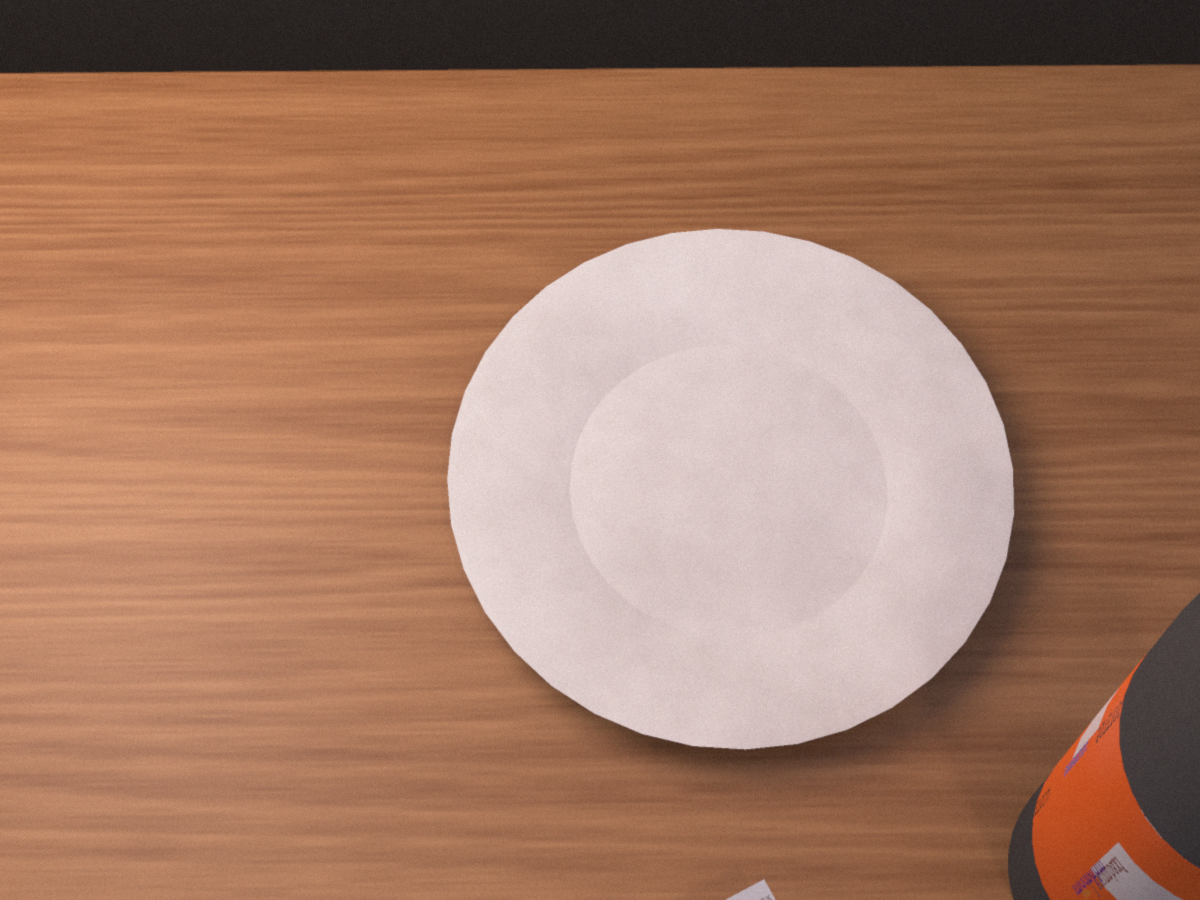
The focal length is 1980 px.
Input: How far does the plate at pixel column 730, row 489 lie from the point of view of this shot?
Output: 70.2 cm.
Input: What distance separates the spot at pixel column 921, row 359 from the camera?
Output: It's about 71.3 cm away.
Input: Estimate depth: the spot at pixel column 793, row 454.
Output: Close to 70.7 cm.
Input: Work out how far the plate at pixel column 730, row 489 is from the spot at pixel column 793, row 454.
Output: 2.7 cm
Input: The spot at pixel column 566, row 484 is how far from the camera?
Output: Looks like 70.1 cm.
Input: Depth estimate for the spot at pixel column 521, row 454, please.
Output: Roughly 69.9 cm.
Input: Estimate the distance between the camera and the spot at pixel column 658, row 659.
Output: Approximately 66.9 cm.
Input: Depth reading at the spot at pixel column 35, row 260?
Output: About 74.3 cm from the camera.
